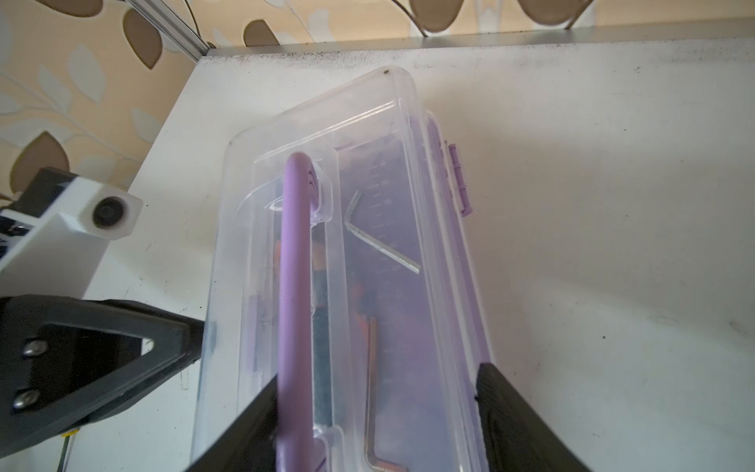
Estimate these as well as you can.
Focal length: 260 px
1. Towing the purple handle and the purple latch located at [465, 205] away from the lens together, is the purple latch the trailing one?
no
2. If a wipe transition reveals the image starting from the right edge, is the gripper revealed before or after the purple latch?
after
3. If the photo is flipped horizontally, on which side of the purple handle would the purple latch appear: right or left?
left
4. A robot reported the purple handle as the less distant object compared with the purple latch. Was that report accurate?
yes
